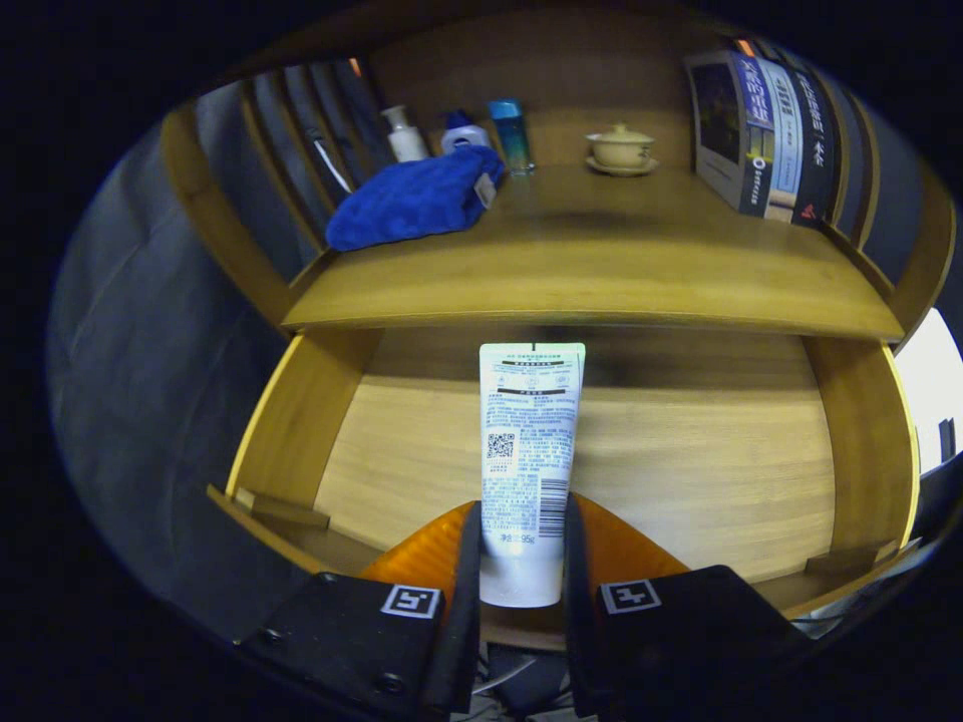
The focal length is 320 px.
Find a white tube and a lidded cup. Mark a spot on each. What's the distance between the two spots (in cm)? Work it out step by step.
White tube: at (529, 451), depth ≈ 12.0 cm
Lidded cup: at (620, 148), depth ≈ 28.5 cm
Gap in the image plane ≈ 35.2 cm
Depth gap = 28.5 - 12.0 = 16.5 cm
Total distance = √(gap in the image plane² + depth gap²) = √(35.2² + 16.5²) = 38.9 cm
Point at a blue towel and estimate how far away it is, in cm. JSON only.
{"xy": [413, 201], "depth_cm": 25.4}
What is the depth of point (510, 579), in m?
0.102
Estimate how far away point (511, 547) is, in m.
0.109
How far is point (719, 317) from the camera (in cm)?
15.3
